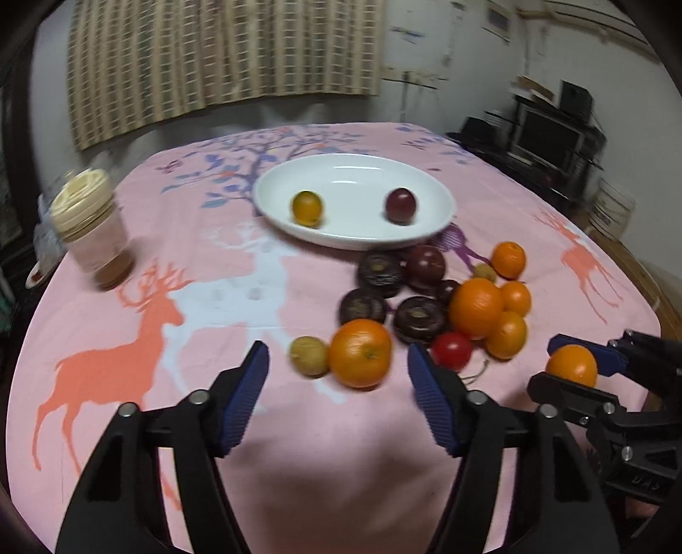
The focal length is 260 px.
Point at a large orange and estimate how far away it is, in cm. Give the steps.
Location: (360, 353)
Opposite edges: (327, 354), (392, 354)
Size in pixels = 392 - 327 = 65 px
Physical size ~ 4.0 cm
Depth = focal length * physical size / size in pixels = 260 * 4.0 / 65 = 16.0 cm
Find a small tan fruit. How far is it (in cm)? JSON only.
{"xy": [309, 356], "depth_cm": 16.1}
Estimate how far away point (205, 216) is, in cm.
31.4
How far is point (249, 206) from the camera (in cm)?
33.5
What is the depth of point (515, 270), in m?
0.238
